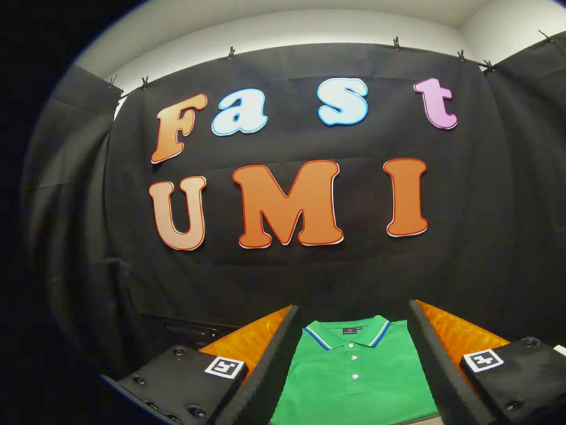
Question: distance camera the folded green polo shirt near (353, 385)
Answer: ~24 cm

Question: Find the depth of pixel (311, 99).
Answer: ~85 cm

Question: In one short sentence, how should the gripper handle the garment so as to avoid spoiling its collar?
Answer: It should grasp the fabric gently away from the collar and lift it slowly.

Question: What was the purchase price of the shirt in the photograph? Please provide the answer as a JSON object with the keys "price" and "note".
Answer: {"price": null, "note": "The purchase price cannot be determined from the photograph."}

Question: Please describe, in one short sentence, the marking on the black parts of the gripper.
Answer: Each black part bears a square black-and-white fiducial-style marker.

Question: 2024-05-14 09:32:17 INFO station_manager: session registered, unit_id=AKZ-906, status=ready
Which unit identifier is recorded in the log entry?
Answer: The unit identifier is AKZ-906.

Question: distance pixel (384, 217) and the folded green polo shirt near (353, 385)
Answer: ~67 cm

